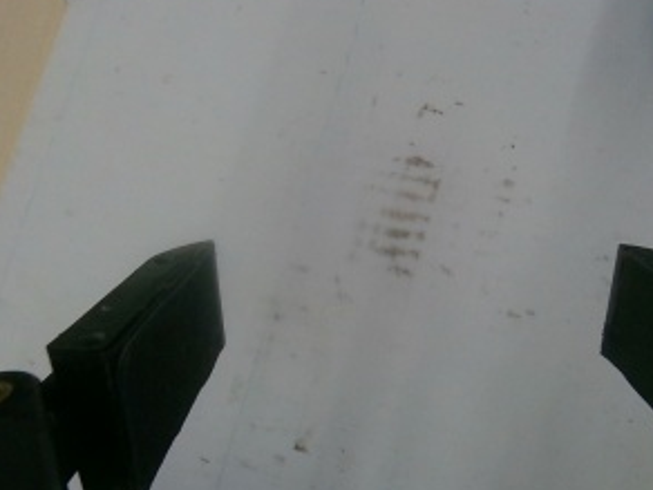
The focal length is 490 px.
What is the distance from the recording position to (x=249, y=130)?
31.2 cm

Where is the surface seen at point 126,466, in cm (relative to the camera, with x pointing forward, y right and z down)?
(6.8, -2.7, 3.0)

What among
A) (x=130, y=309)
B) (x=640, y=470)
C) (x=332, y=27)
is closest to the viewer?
(x=130, y=309)

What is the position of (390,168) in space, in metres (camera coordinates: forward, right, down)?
(0.291, 0.039, -0.046)

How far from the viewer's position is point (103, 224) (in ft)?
1.059

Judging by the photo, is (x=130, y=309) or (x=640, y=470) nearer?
(x=130, y=309)

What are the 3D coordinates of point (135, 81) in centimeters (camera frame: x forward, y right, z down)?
(33.2, -12.7, -10.9)

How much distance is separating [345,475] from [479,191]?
180 millimetres

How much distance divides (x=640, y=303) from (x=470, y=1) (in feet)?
0.885

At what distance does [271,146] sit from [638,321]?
25.3 cm

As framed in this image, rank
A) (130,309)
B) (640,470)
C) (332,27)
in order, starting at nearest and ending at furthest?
(130,309), (640,470), (332,27)

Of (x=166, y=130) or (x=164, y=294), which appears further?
(x=166, y=130)

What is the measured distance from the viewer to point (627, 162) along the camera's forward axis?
0.867 feet

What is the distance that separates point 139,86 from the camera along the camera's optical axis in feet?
1.086

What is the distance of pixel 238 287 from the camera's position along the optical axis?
300mm

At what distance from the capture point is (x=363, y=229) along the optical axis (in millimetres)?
289

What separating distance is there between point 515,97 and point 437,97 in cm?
4.7

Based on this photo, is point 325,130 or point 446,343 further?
point 325,130

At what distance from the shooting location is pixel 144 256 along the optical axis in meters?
0.315

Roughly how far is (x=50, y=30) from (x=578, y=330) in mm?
399

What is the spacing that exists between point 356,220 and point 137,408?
23.0 cm

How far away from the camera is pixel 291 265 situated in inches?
11.62

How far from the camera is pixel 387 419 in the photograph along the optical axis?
10.79 inches
